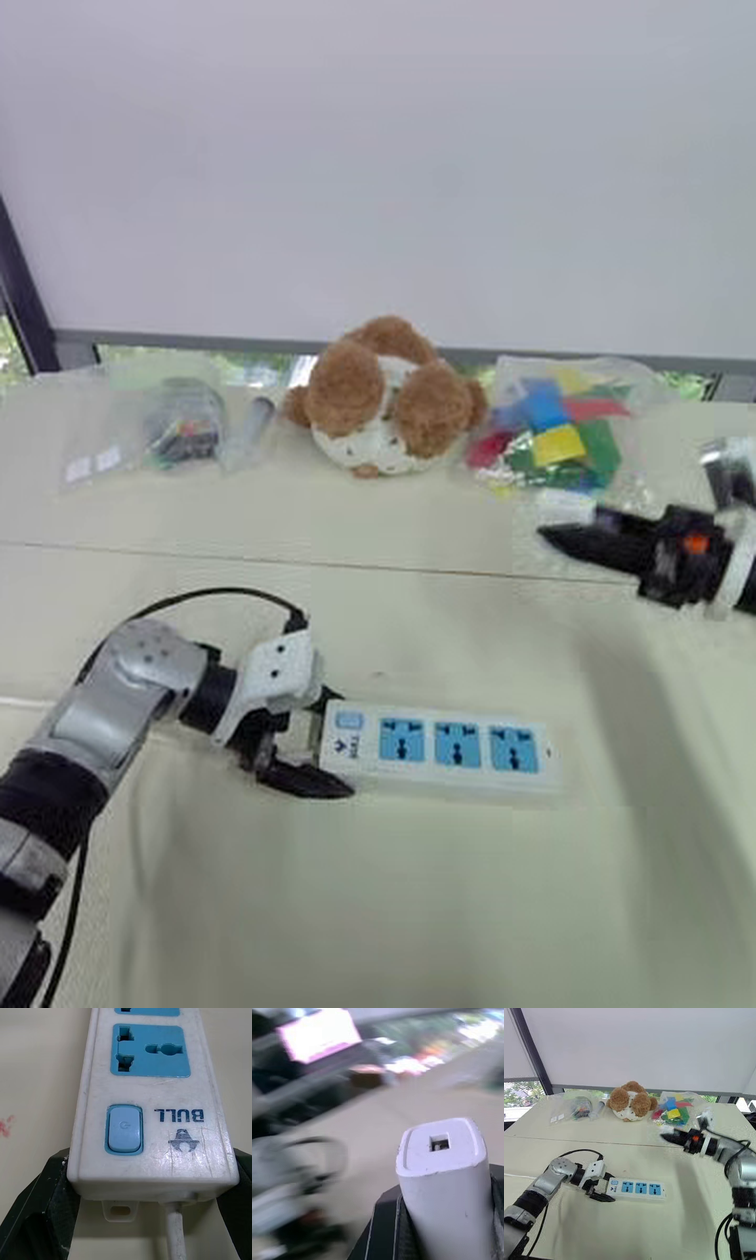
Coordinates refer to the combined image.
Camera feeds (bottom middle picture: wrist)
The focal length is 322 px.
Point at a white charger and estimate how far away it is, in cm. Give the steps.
Position in the image: (450, 1210)
Edge pixels: (414, 1222), (491, 1211)
Size in pixels = sqrt((491 - 414)**2 + (1222 - 1211)**2) = 78 px
True size ~ 1.9 cm
Depth = focal length * true size / size in pixels = 322 * 1.9 / 78 = 7.8 cm
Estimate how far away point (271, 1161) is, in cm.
32.7
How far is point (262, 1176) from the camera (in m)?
0.316
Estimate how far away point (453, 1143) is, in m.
0.081
